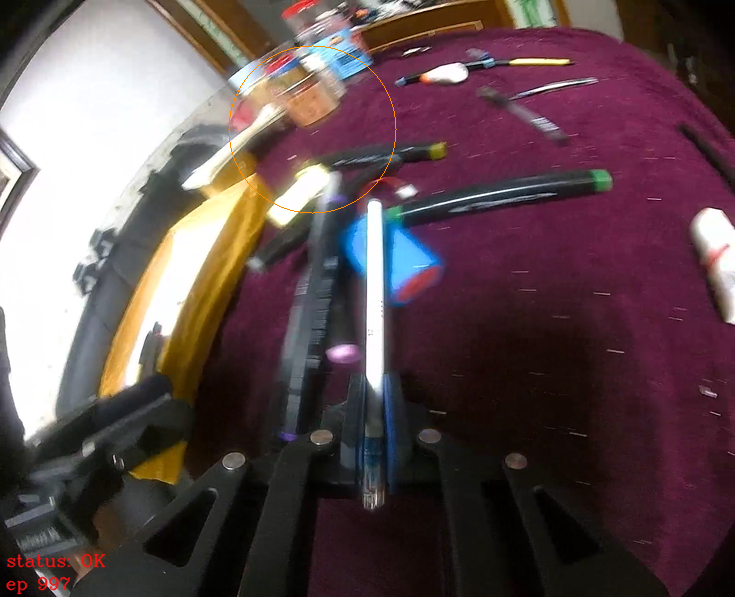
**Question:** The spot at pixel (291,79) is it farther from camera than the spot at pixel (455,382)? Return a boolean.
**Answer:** True

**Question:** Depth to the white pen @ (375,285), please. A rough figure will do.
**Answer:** 14 centimeters.

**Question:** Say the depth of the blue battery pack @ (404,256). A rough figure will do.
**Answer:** 15 centimeters.

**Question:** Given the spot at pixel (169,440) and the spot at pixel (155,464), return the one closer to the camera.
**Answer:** The spot at pixel (169,440).

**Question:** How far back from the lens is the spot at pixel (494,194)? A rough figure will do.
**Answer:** 15 centimeters.

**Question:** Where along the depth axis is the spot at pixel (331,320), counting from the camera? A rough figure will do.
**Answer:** 16 centimeters.

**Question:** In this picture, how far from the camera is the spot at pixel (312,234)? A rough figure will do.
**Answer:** 17 centimeters.

